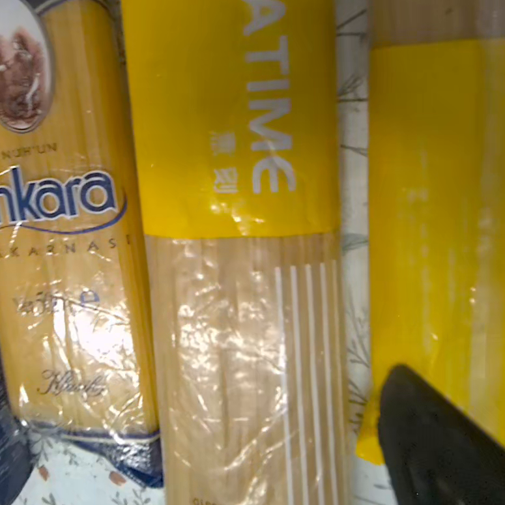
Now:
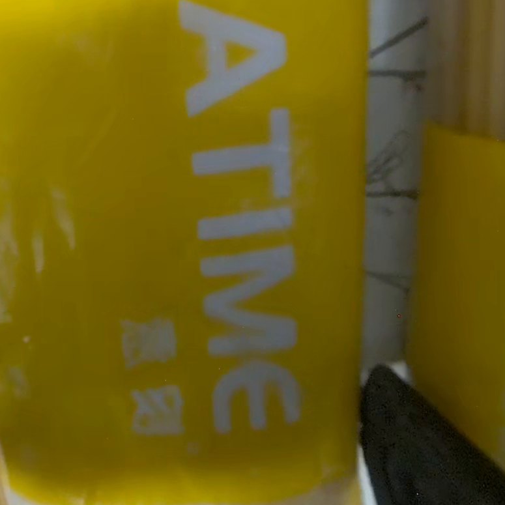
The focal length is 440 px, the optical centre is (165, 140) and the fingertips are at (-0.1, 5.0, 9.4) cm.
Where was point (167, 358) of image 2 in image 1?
[231, 151]
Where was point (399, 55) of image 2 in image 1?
[356, 25]
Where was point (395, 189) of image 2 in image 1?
[359, 97]
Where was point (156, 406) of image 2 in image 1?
[225, 177]
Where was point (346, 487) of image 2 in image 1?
[325, 241]
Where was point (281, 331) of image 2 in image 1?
[284, 141]
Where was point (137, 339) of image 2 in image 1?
[217, 141]
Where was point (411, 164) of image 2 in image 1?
[366, 82]
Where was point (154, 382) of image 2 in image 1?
[224, 164]
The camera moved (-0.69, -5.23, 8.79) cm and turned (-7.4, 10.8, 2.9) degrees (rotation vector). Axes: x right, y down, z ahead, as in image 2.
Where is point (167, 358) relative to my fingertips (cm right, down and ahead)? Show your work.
In image 1: (231, 151)
Lens distortion: small
Without the rotation = (231, 151) rotated by (7.4, -10.8, -2.9) degrees = (147, 93)
Parallax in y = 93 - 358 = -265 px
Pixels from centre = 93 - 140 = -47 px
Depth = (focal length × move down - pixels from centre × move ahead) / parallax = (440 × (-5.23) - (-47) × 8.79) / (-265) = (-2301.2 - (-413.13)) / (-265) = -1888.07 / (-265) = 7.1 cm
Right of the camera ≈ 0.0 cm
Down from the camera ≈ 3.3 cm
Offset = (right, down, depth) - fingertips = (0.0, 3.3, 7.1) - (-0.1, 5.0, 9.4) = (0.1, -1.7, -2.3) cm
Would the fingertips close on that exact spot? no
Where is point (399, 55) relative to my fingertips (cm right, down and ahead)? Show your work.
In image 1: (356, 25)
Lens distortion: small
Without the rotation = (356, 25) rotated by (7.4, -10.8, -2.9) degrees = (263, -37)
Parallax in x = 263 - 399 = -136 px
Pixels from centre = 263 - 165 = 98 px
Depth = (focal length × move right - pixels from centre × move ahead) / parallax = (440 × (-0.69) - 98 × 8.79) / (-136) = (-303.6 - 861.42) / (-136) = -1165.02 / (-136) = 8.6 cm
Right of the camera = (x - centre x) × depth / focal length = (399 - 165) × 8.6 / 440 = 4.6 cm
Down from the camera = (y - centre y) × depth / focal length = (55 - 140) × 8.6 / 440 = -1.7 cm
Offset = (right, down, depth) - fingertips = (4.6, -1.7, 8.6) - (-0.1, 5.0, 9.4) = (4.7, -6.7, -0.8) cm
Would the fingertips close on that exact spot? no
